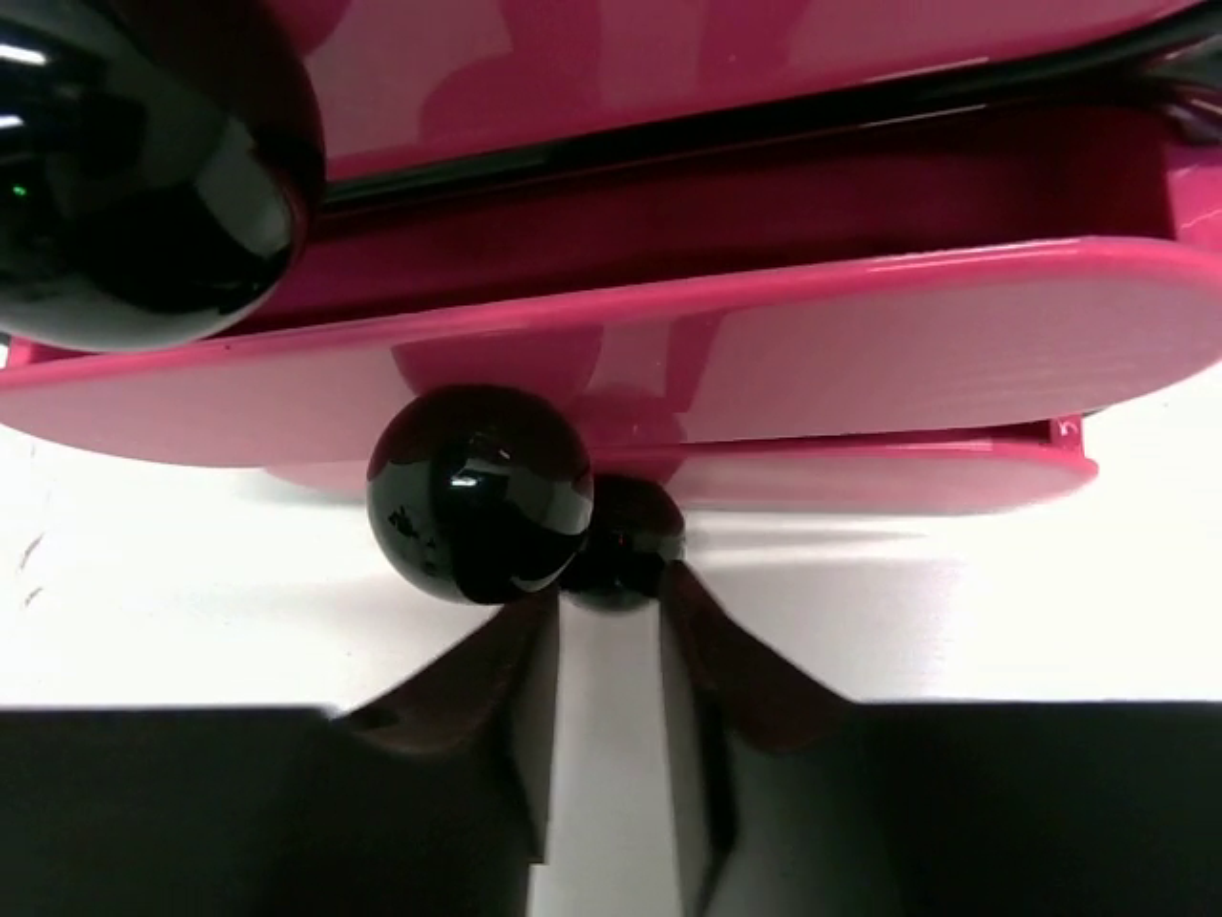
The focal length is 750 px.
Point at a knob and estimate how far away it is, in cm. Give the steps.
Position in the image: (482, 482)
Edges: (367, 494), (592, 494)
Size in the image = 592 - 367 = 225 px
Physical size ≈ 3.0 cm
Depth = focal length × physical size / size in the image = 750 × 3.0 / 225 = 10.0 cm
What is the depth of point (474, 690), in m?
0.083
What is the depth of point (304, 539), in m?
0.224
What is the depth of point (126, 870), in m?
0.030
